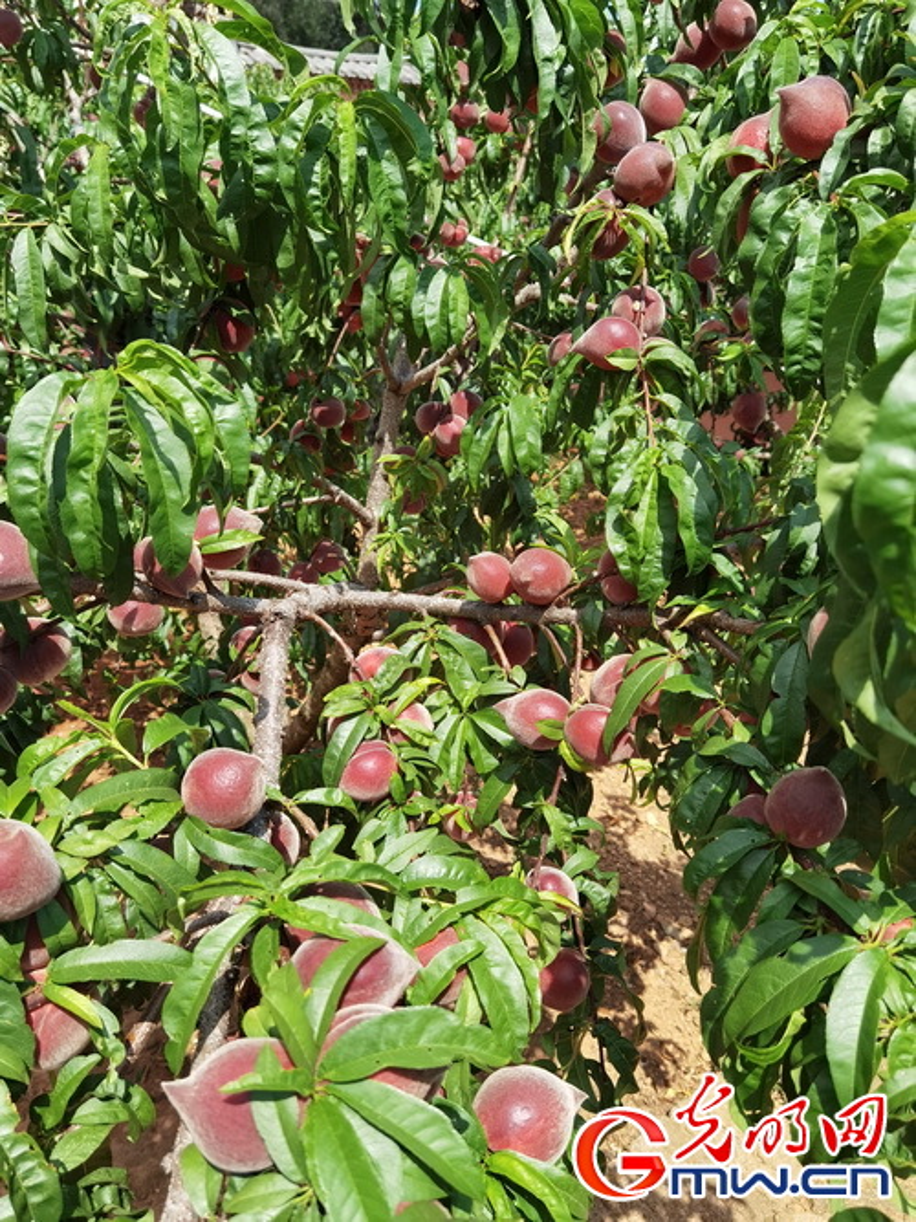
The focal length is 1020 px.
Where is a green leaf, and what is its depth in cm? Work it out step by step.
Location: (409, 1045)
Edges: (323, 1056), (495, 1036)
Apparent span = √((495 - 323)² + (1056 - 1036)²) = 173 px
Real span ≈ 8.3 cm
Depth = focal length × real span / apparent span = 1020 × 8.3 / 173 = 48.9 cm
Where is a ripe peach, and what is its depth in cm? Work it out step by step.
Location: (222, 1109)
Edges: (222, 1169), (228, 1043)
Apparent span = √((228 - 222)² + (1169 - 1043)²) = 126 px
Real span ≈ 6.2 cm
Depth = focal length × real span / apparent span = 1020 × 6.2 / 126 = 50.2 cm
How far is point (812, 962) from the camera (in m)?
0.58
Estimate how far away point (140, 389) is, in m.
0.62
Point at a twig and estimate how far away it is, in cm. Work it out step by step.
Location: (273, 689)
Edges: (268, 783), (283, 600)
Apparent span = √((283 - 268)² + (783 - 600)²) = 184 px
Real span ≈ 15.0 cm
Depth = focal length × real span / apparent span = 1020 × 15.0 / 184 = 83.2 cm
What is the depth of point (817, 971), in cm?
57.8
